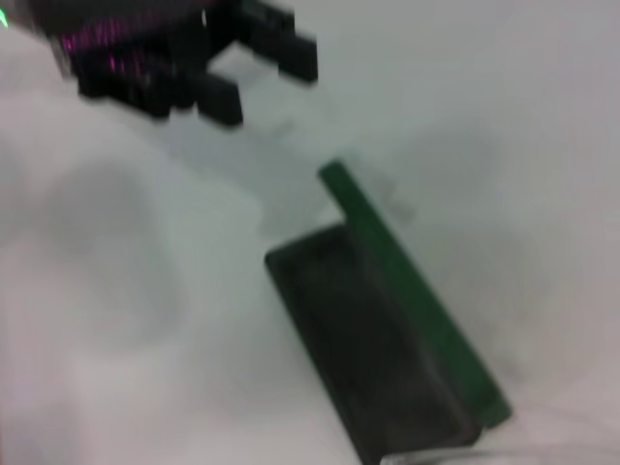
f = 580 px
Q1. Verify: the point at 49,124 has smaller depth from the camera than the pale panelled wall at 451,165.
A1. The camera can't see the pale panelled wall from here.

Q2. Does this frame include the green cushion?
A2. no

Q3. Locate the case and estimate the distance from the camera (centimetres).
A3. 367,358, 34 centimeters

